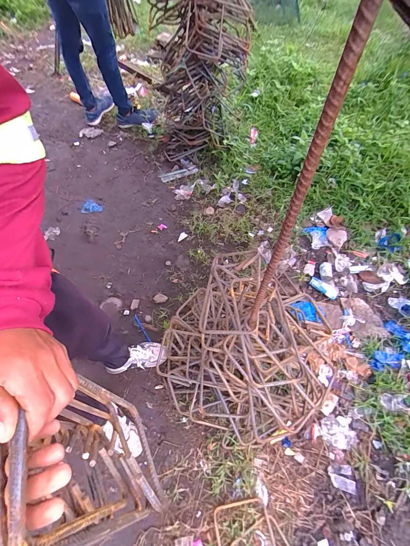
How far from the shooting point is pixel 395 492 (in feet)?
3.078

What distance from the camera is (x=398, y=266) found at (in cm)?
146.5

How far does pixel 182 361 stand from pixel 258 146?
5.693ft

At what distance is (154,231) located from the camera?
1584 millimetres

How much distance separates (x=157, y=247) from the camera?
60.36 inches

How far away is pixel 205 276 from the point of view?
4.619ft

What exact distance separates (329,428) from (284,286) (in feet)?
2.093

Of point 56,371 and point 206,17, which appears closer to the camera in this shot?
point 56,371

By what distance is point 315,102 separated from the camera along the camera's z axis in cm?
214.9

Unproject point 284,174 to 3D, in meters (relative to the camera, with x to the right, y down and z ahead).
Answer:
(0.516, -0.643, 1.735)

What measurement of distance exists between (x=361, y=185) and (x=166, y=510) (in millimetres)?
1848

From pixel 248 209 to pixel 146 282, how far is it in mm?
767

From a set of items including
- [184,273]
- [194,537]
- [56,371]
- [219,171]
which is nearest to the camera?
[56,371]

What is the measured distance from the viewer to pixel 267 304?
85.0cm

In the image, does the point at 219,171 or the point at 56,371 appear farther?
the point at 219,171

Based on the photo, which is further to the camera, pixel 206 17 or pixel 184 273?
pixel 206 17

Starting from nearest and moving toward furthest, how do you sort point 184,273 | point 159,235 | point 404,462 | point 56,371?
point 56,371 < point 404,462 < point 184,273 < point 159,235

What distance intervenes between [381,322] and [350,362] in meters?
0.287

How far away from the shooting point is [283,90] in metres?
2.242

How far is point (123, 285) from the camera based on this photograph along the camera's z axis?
1.399m

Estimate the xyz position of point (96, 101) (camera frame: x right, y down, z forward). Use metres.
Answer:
(-0.903, -1.432, 2.224)

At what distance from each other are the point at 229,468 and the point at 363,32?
1.173m

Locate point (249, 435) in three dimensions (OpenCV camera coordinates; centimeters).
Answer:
(16.0, 59.1, 96.9)
